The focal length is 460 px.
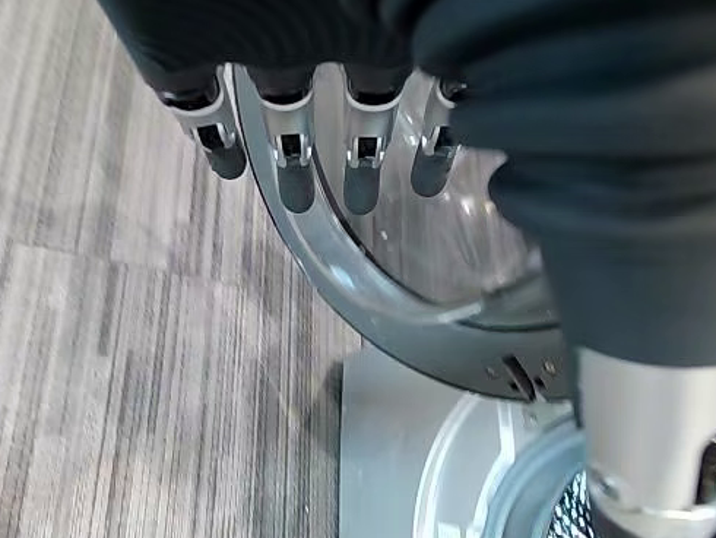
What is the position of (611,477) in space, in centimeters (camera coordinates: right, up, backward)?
(4.3, -3.5, -7.5)

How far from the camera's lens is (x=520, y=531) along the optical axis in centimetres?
40.9

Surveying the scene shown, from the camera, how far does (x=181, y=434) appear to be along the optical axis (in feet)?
1.87

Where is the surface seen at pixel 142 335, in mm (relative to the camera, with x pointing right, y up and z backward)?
(-285, -88, -585)

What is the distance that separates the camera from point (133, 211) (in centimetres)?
63.1

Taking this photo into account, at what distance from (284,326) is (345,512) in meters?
0.28

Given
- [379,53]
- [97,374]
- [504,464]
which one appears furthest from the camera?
[97,374]

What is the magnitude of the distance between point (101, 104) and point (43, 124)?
0.275 feet

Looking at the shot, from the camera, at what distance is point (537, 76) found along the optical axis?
0.184ft

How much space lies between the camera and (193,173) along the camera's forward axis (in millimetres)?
697

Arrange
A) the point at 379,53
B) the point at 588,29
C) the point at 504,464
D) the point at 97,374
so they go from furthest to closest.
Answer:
the point at 97,374
the point at 504,464
the point at 379,53
the point at 588,29

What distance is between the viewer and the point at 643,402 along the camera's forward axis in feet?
0.21

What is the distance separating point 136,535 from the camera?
0.51 meters

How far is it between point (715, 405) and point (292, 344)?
2.165 ft

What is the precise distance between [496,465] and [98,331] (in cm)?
49.3

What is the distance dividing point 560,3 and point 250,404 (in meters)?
0.64

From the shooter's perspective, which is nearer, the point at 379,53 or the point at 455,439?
the point at 379,53

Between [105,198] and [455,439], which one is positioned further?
[105,198]

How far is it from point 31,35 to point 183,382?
1.692ft

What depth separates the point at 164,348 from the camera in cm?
59.3

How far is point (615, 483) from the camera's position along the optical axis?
7.5 cm

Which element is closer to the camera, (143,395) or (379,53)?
(379,53)

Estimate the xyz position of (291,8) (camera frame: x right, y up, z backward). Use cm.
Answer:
(-0.9, 3.6, -6.7)
